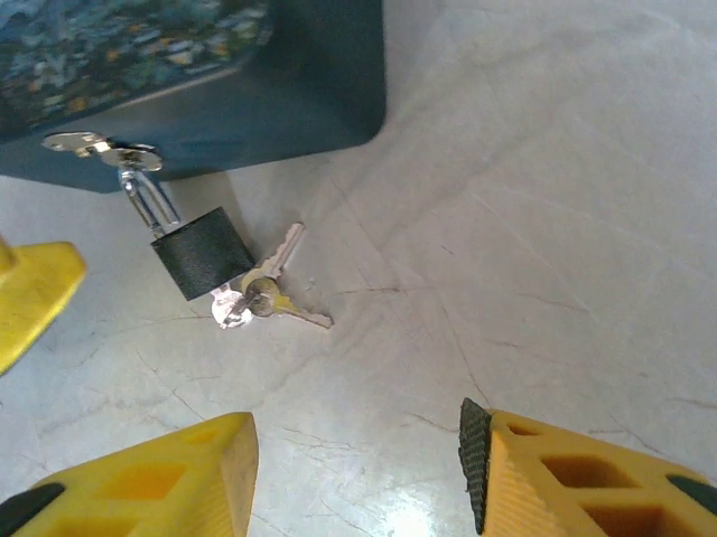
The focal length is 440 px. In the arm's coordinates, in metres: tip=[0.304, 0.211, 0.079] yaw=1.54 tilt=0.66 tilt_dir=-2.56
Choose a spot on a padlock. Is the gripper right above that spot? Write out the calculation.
Padlock: at (205, 254)
Going straight down, the gripper lands at: (438, 381)
Offset right in the picture: about -0.087 m
Offset up in the picture: about 0.047 m
Picture right, in the arm's axes = (cos(yaw), sin(yaw)) = (cos(1.54), sin(1.54)) = (0.031, 1.000)
Picture up, in the arm's axes = (-sin(yaw), cos(yaw)) = (-1.000, 0.031)
Move = offset right * picture right + offset up * picture up = -0.087 * (0.031, 1.000) + 0.047 * (-1.000, 0.031) = (-0.050, -0.086) m
New position = tip + move = (0.304, 0.211) + (-0.050, -0.086) = (0.254, 0.125) m
Distance to move = sqrt((-0.050)^2 + (-0.086)^2) = 0.099 m
Lined up (within 0.02 m)? 0.099 >= 0.02, so no
